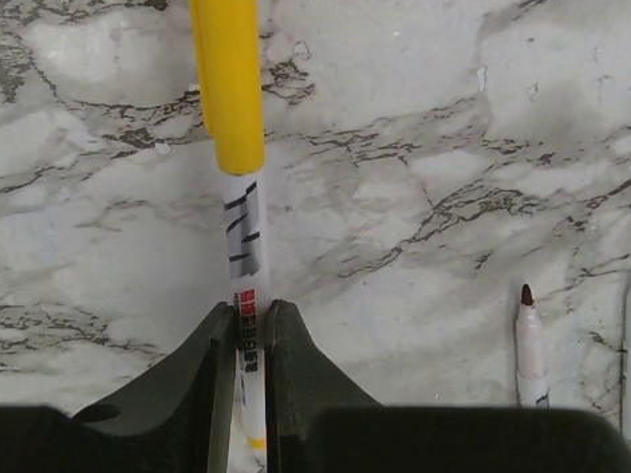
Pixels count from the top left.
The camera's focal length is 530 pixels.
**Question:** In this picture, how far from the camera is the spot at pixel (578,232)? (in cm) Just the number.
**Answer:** 17.9

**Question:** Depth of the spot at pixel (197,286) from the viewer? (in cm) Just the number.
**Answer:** 15.2

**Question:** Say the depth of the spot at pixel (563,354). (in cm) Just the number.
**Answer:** 19.8

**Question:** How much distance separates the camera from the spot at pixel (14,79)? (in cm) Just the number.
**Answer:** 12.0

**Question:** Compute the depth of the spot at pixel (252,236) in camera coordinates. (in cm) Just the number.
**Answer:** 12.1

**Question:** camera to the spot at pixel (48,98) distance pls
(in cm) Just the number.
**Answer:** 12.4

